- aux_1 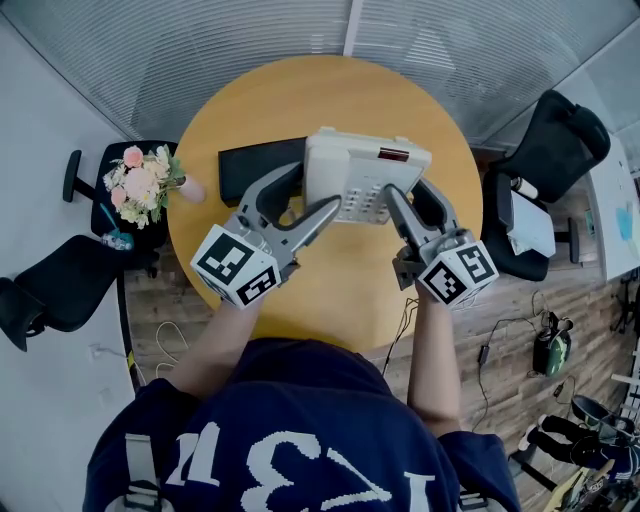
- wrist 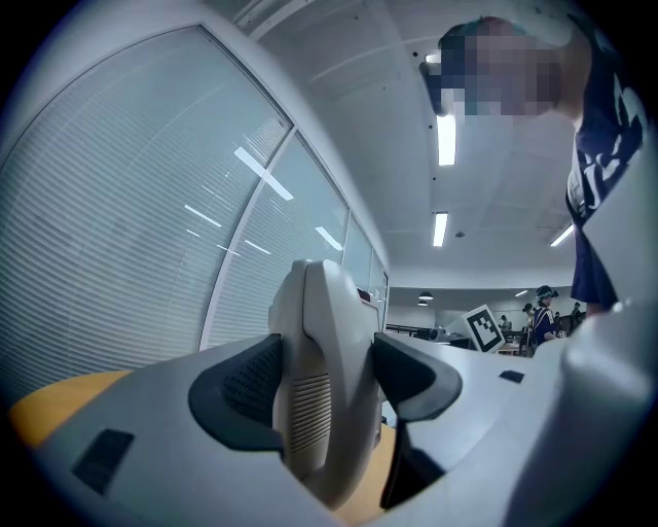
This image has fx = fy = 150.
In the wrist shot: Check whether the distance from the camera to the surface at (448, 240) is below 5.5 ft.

no

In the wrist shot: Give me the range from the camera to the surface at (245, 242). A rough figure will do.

roughly 2 ft

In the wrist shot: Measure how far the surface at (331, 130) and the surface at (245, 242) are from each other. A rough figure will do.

roughly 5 ft

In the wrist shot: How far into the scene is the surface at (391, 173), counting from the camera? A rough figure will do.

roughly 8 ft

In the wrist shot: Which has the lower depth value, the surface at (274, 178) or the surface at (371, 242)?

the surface at (274, 178)

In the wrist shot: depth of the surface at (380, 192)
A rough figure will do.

roughly 9 ft

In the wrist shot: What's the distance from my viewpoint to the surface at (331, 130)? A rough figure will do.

roughly 5 ft

